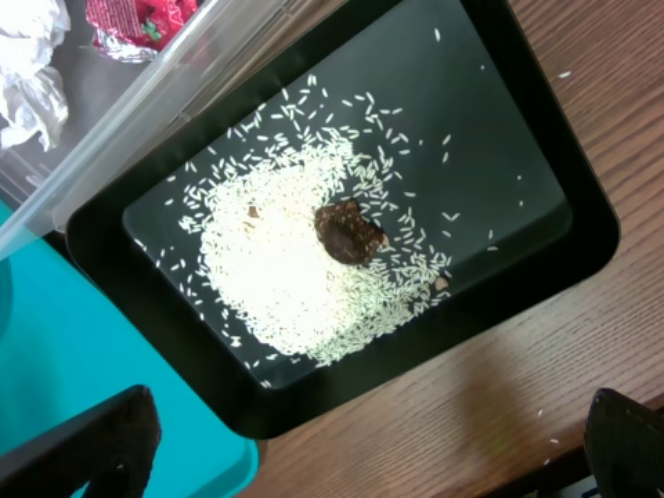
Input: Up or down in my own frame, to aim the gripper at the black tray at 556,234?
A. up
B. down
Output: B.
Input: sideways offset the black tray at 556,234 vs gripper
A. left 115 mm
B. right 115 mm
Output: B.
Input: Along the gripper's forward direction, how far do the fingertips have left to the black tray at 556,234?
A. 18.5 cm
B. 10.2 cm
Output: A.
